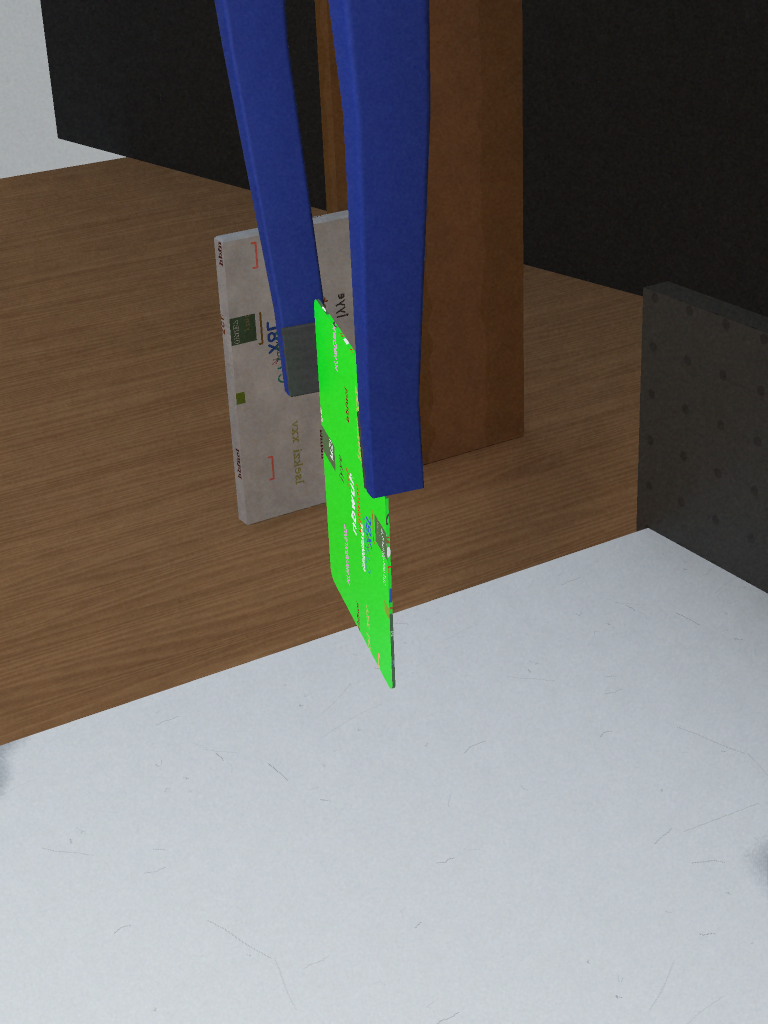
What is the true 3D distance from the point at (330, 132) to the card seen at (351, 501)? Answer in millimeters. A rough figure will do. ~2213 mm.
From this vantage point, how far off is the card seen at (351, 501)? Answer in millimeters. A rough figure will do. ~407 mm.
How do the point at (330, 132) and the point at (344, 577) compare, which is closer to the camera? The point at (344, 577).
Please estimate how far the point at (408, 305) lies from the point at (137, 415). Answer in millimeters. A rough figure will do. ~2842 mm.
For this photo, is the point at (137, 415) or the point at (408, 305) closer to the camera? The point at (408, 305).
